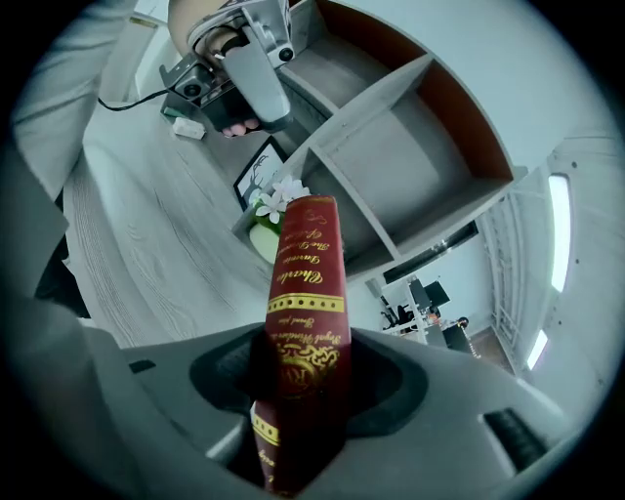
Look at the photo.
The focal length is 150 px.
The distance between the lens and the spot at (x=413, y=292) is 276.0 cm.
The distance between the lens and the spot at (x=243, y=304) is 26.4 cm.
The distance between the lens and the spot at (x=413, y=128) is 22.3 cm.
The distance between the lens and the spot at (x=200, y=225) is 27.3 cm.
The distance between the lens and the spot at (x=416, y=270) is 298.2 cm.
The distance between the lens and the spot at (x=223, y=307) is 23.0 cm.
